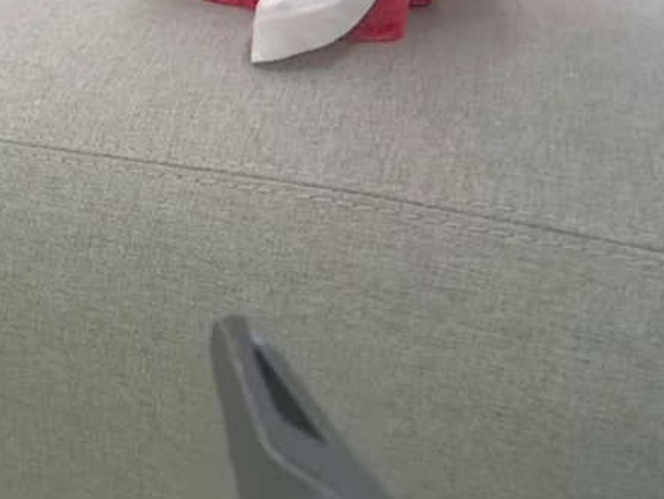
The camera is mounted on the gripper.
The seat at (411, 265) — depth? 26 cm
Camera-to-spot at pixel (356, 324) range? 26 cm
I need to know: is the spot at pixel (366, 23) nearer the camera than the spot at pixel (482, 346) is? No
